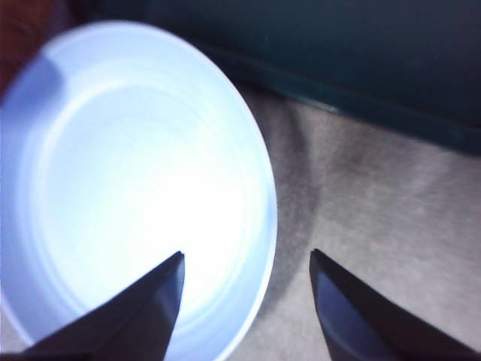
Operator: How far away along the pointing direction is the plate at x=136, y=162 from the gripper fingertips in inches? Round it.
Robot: 4 inches
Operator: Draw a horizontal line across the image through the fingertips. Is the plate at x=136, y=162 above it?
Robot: Yes
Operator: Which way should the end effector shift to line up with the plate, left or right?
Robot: Left
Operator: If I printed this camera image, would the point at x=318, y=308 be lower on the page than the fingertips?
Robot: Yes
